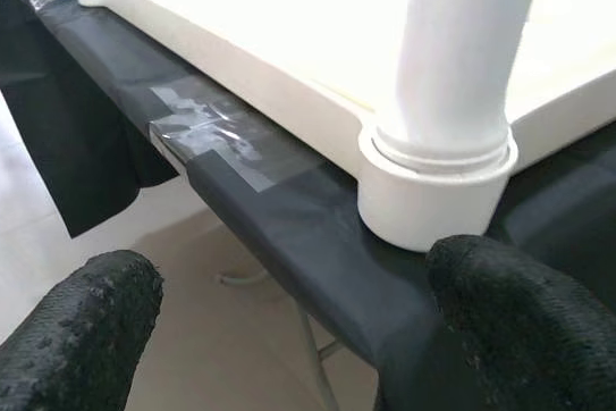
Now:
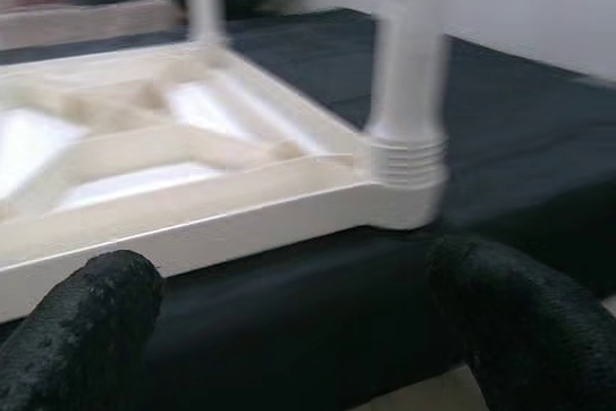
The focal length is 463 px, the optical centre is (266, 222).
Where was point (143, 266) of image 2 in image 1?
on the gripper
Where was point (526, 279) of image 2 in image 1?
on the gripper
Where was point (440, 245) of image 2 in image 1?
on the gripper
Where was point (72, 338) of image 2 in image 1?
on the gripper
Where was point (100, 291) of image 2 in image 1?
on the gripper
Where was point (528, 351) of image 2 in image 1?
on the gripper
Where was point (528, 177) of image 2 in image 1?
out of view
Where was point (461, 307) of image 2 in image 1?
on the gripper
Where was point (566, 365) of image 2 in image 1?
on the gripper
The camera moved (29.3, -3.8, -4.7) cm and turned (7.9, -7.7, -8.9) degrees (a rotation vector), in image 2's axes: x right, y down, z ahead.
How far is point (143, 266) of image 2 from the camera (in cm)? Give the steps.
Match in image 1: it moves with the camera, so can't triangulate
Estimated depth ≈ 9.3 cm
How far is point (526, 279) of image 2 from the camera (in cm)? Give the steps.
Match in image 1: it moves with the camera, so can't triangulate
Estimated depth ≈ 7.5 cm
